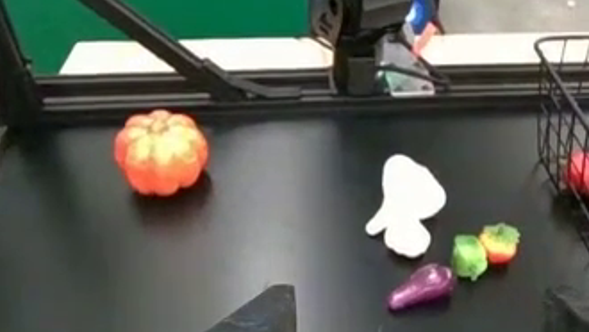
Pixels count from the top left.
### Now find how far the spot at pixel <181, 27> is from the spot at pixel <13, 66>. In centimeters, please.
about 107.1 centimeters

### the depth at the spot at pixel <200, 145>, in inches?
about 21.9 inches

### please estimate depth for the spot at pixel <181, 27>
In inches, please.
about 65.9 inches

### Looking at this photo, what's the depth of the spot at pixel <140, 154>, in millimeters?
about 535 millimeters

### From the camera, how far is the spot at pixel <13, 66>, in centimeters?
about 63.8 centimeters

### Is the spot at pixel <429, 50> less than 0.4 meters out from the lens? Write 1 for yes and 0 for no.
0

